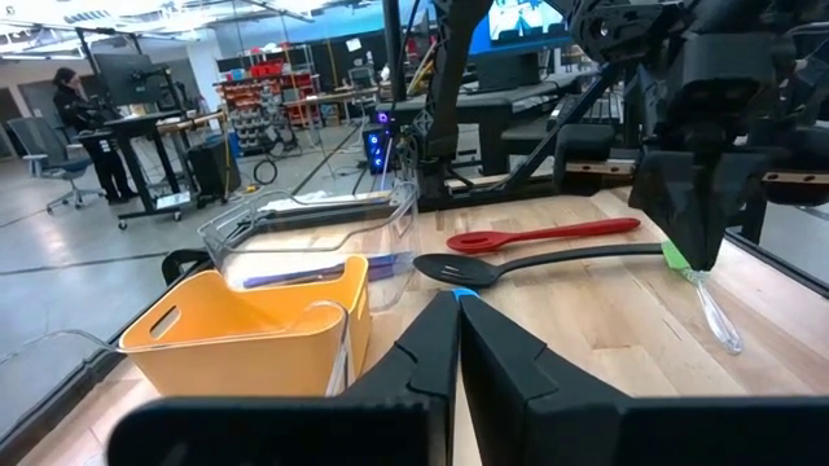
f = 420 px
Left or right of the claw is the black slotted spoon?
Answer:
right
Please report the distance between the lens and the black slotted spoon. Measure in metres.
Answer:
0.506
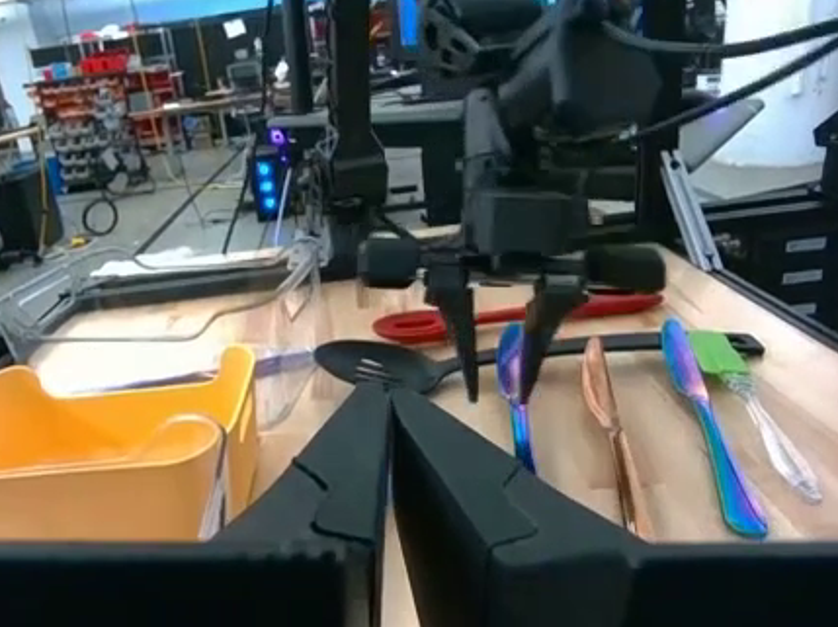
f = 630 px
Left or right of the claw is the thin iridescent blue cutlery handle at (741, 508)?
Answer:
right
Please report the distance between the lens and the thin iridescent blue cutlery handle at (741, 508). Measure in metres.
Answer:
0.331
